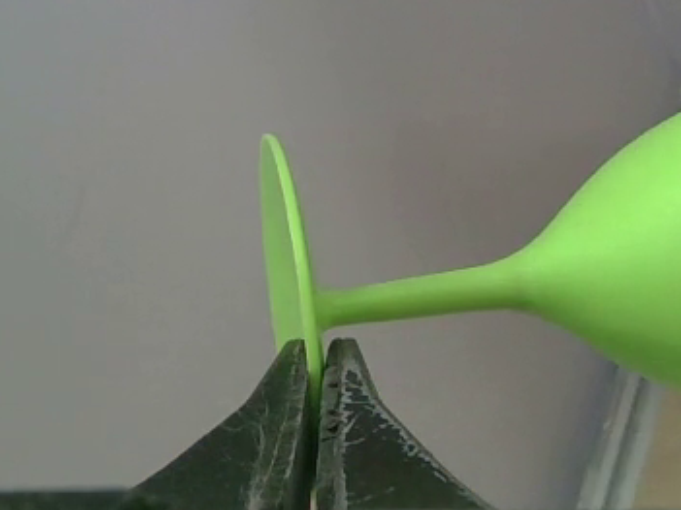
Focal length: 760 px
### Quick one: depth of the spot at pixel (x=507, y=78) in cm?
44.6

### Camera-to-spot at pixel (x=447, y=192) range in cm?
41.2

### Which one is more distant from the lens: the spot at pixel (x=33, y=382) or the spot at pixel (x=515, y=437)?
spot at pixel (x=515, y=437)

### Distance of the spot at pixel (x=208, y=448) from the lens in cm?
9.1

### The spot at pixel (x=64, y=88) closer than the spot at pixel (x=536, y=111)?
yes

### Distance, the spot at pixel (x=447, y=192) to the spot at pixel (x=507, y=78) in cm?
8.9

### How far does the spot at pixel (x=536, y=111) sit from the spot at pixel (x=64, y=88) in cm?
31.7

